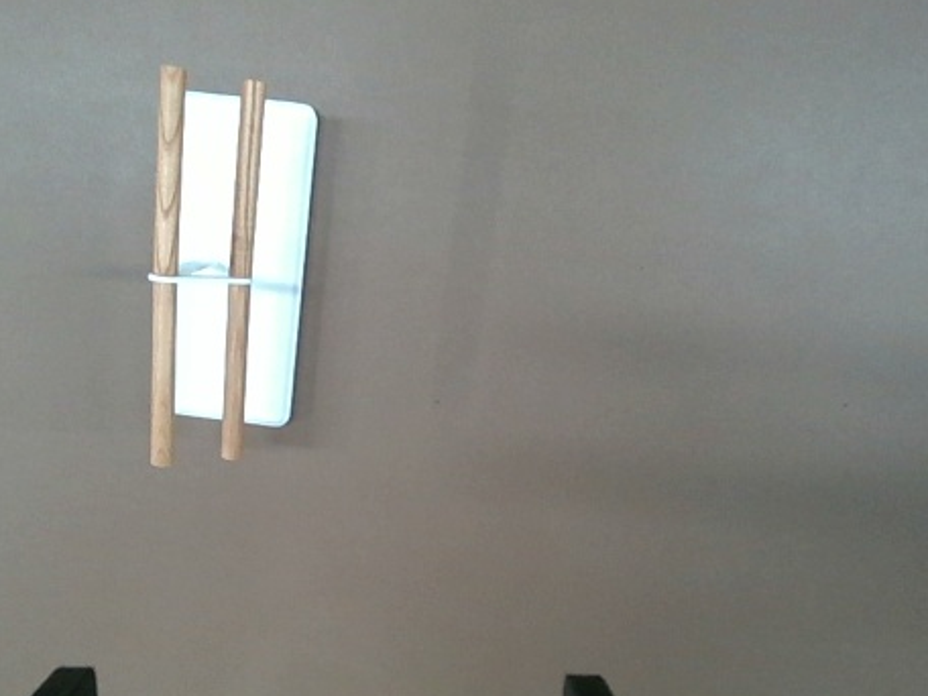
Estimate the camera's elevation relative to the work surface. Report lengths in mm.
602 mm

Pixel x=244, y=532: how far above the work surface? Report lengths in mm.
0 mm

